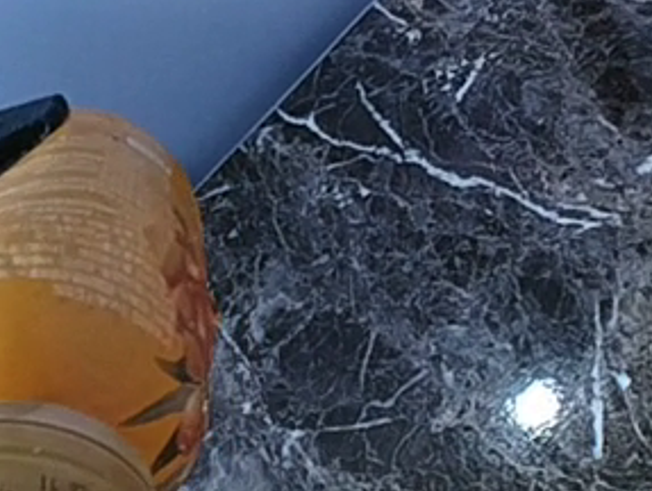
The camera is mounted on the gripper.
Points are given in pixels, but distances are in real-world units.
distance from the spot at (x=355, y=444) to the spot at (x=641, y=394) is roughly 162 millimeters
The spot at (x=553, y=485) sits 379 millimeters from the camera.
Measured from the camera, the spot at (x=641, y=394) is 379 millimeters away.
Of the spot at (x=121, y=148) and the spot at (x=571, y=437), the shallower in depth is the spot at (x=121, y=148).
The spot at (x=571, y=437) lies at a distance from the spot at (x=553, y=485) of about 26 millimeters.
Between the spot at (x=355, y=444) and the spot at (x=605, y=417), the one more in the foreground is the spot at (x=605, y=417).
